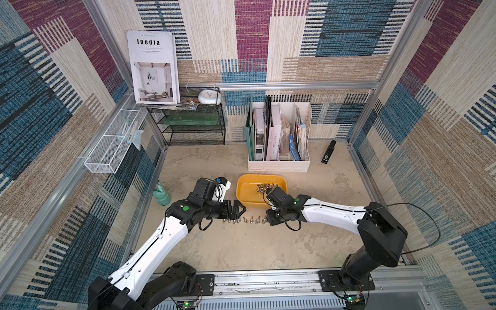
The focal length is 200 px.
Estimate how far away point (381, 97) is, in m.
0.98
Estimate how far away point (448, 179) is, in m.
0.66
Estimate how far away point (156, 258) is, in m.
0.45
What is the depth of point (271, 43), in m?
0.82
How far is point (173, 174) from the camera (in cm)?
110.1
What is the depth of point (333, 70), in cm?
92.8
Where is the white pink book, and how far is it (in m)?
(273, 142), 1.015 m
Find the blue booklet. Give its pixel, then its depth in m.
(294, 150), 0.988 m
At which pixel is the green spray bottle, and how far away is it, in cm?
(164, 198), 92.8 cm
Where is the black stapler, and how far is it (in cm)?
(329, 153), 112.1 cm
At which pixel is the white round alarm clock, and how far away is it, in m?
(206, 96), 0.909 m
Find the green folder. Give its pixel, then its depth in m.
(249, 125), 0.856 m
